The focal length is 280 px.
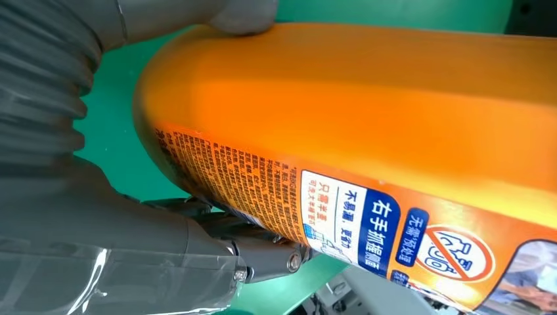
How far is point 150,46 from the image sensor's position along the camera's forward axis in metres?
0.195

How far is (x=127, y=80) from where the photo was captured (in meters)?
0.199

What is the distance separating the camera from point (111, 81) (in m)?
0.195

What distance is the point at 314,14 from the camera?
0.246m

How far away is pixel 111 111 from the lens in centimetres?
20.5

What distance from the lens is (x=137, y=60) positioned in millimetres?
196

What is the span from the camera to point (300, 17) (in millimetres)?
240

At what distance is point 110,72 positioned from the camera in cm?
19.1

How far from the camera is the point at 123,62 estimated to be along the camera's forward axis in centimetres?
19.2
